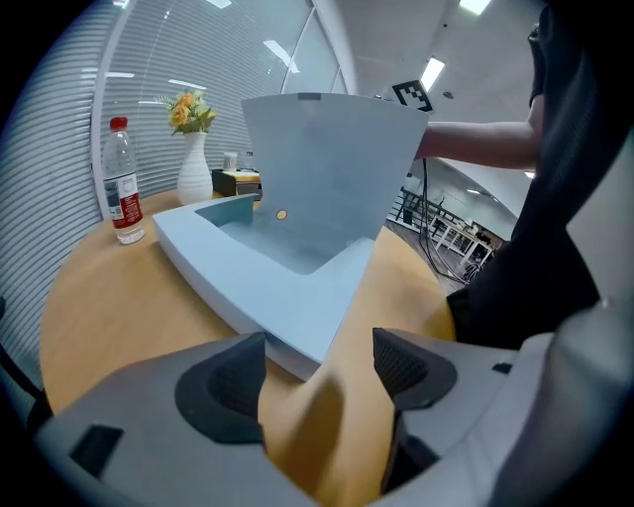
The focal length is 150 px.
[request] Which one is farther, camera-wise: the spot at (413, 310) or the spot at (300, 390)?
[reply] spot at (413, 310)
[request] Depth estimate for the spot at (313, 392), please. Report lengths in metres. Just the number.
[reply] 0.102
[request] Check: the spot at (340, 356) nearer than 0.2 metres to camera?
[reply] Yes.
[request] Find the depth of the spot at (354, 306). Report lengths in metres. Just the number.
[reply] 0.199
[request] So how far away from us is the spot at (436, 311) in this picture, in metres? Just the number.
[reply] 0.221
